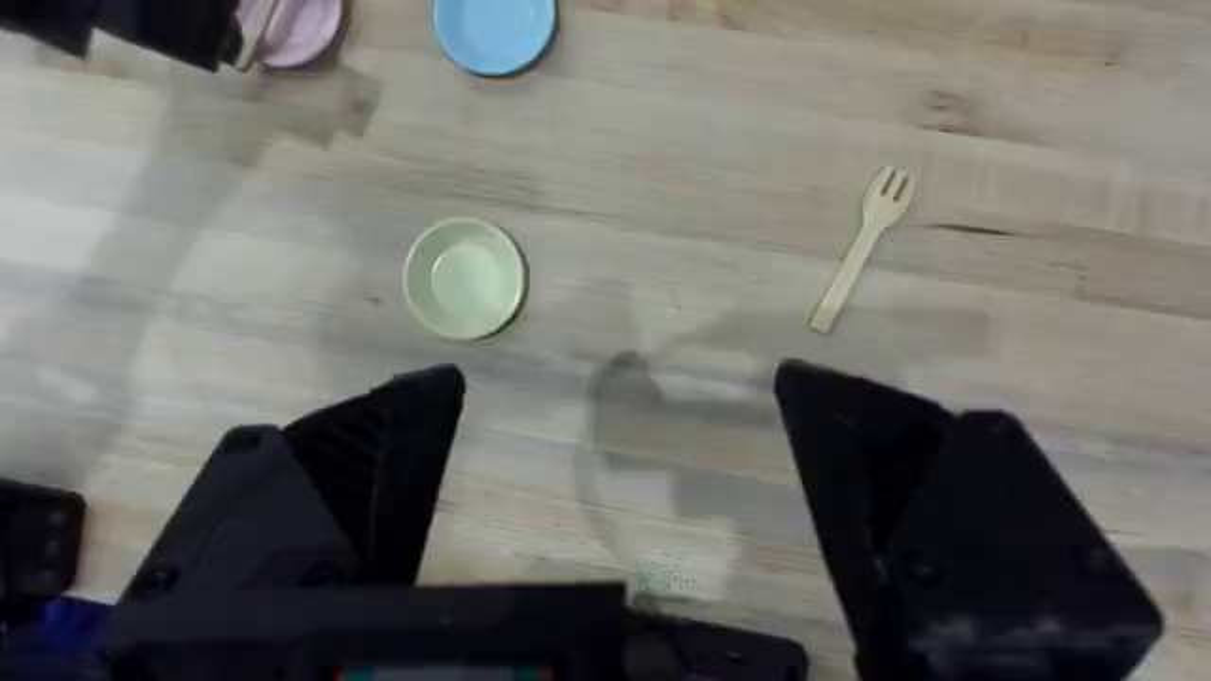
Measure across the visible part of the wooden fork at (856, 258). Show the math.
Physical size: about 11.4 cm
Edge pixels: (820, 331), (901, 169)
Size in the image = sqrt((901 - 820)^2 + (331 - 169)^2) = 181 px
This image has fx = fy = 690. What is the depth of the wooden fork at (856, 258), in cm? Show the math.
Depth = focal length * physical size / size in the image = 690 * 11.4 / 181 = 43.5 cm
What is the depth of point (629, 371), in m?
0.45
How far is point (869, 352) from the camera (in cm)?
43.7
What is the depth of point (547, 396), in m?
0.45
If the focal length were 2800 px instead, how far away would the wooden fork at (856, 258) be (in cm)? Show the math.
Depth = focal length * physical size / size in the image = 2800 * 11.4 / 181 = 176.4 cm
